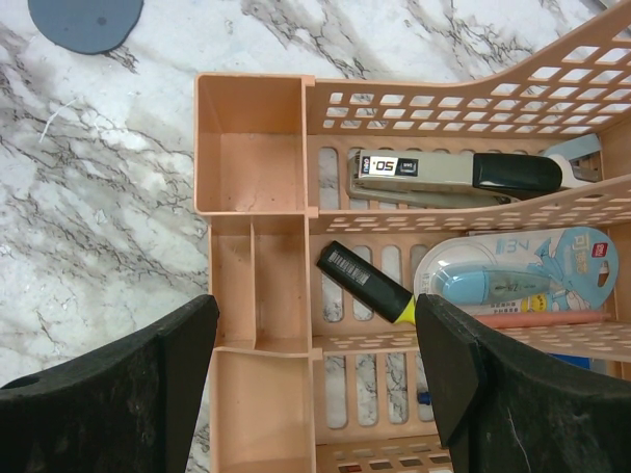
(1) Is the grey-blue coaster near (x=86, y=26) leftward or rightward of the gripper?
Solution: left
(2) How far should I advance the hand so its fingertips are level with the grey-blue coaster (centimetres)? Just the number.
Solution: 25.6
